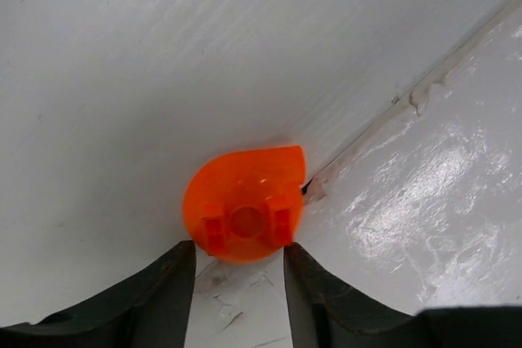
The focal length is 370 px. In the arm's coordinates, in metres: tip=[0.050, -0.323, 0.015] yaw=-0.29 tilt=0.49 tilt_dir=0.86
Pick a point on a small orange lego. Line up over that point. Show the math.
Small orange lego: pixel (243, 200)
Where the gripper would land: (236, 249)
Gap right in the picture: about 0.001 m
Gap up in the picture: about 0.025 m
Picture right, in the arm's axes = (cos(yaw), sin(yaw)) = (cos(-0.29), sin(-0.29)) = (0.958, -0.286)
Picture up, in the arm's axes = (-sin(yaw), cos(yaw)) = (0.286, 0.958)
Move = gap right * picture right + gap up * picture up = 0.001 * (0.958, -0.286) + 0.025 * (0.286, 0.958) = (0.008, 0.024) m
New position = tip + move = (0.050, -0.323) + (0.008, 0.024) = (0.058, -0.299) m
Distance to move = sqrt(0.008^2 + 0.024^2) = 0.025 m
Lined up before moving (within 0.02 m)? 0.025 >= 0.02, so no
